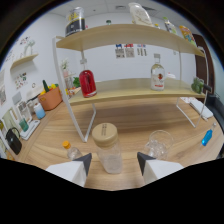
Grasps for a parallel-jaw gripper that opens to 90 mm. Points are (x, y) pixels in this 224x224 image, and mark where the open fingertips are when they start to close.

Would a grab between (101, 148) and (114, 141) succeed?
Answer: No

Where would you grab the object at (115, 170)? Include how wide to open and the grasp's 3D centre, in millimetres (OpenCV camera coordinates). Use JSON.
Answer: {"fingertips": [[90, 148], [125, 139]], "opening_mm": 61, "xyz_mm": [-7, 53, 138]}

